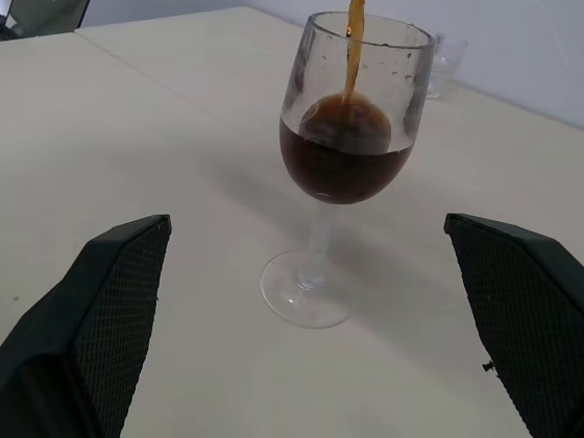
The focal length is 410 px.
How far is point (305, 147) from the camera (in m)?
0.205
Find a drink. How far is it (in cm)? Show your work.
Location: (338, 159)
Endpoints: (299, 185), (380, 110)
Apparent span = sqrt((380 - 299)^2 + (185 - 110)^2) = 110 px
Physical span ≈ 5.7 cm
Depth = focal length * physical span / apparent span = 410 * 5.7 / 110 = 21.2 cm
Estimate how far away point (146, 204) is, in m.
0.353
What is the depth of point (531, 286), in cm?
7.2
